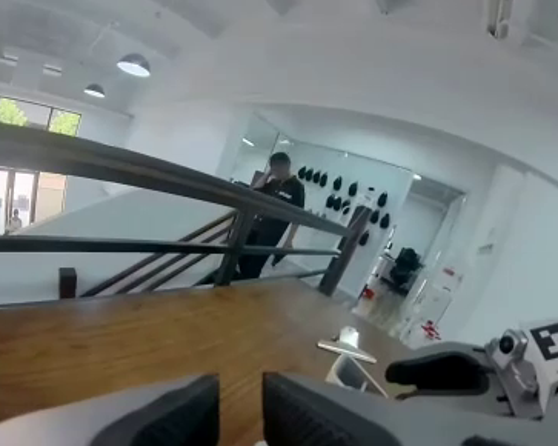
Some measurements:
<question>what's the gap in depth from the surface at (454, 246) to the surface at (394, 206)
Reply in plain English.</question>
<answer>Depth-wise, the surface at (394, 206) exceeds the surface at (454, 246) by 2.7 feet.</answer>
<question>Which one's nearer, the surface at (300, 99) or the surface at (240, 83)? Reply in plain English.</question>
<answer>Comparing how far the surface at (300, 99) and the surface at (240, 83) are from the camera, the nearer is the surface at (300, 99).</answer>
<question>Along the viewing direction, how far away is the surface at (159, 257)? Reply in plain English.</question>
<answer>The depth of the surface at (159, 257) is 7.1 feet.</answer>
